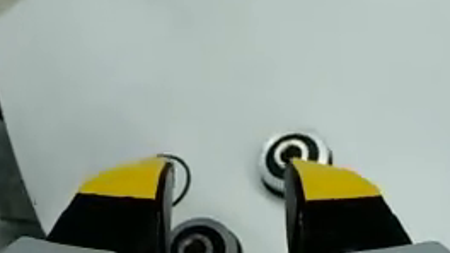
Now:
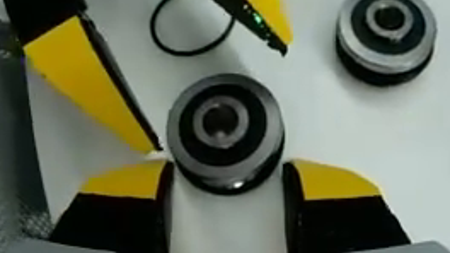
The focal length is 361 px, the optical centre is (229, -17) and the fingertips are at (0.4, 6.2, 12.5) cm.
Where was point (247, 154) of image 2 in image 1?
out of view
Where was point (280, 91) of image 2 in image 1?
[231, 218]
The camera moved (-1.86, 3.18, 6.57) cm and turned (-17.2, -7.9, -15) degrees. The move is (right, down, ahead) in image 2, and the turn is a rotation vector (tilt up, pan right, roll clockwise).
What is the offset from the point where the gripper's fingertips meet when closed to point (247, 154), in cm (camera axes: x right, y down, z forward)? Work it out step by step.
Match in image 1: out of view, so can't triangulate
Estimated depth ≈ 10.9 cm
Right of the camera ≈ 0.6 cm
Down from the camera ≈ 5.6 cm
From the fingertips = (right, down, depth) - fingertips = (0.6, 5.6, 10.9) - (0.4, 6.2, 12.5) = (0.2, -0.6, -1.6) cm
Is that point where the fingertips would close? yes
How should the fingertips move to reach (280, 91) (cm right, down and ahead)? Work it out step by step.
Match in image 1: (231, 218)
Lens distortion: too large to triangulate
Estimated depth ≈ 14.3 cm
Right of the camera = (x - centre x) × depth / focal length = (280 - 229) × 14.3 / 361 = 2.0 cm
Down from the camera = (y - centre y) × depth / focal length = (91 - (-17)) × 14.3 / 361 = 4.3 cm
From the fingertips = (right, down, depth) - fingertips = (2.0, 4.3, 14.3) - (0.4, 6.2, 12.5) = (1.6, -1.9, 1.8) cm
Is that point where the fingertips would close? no
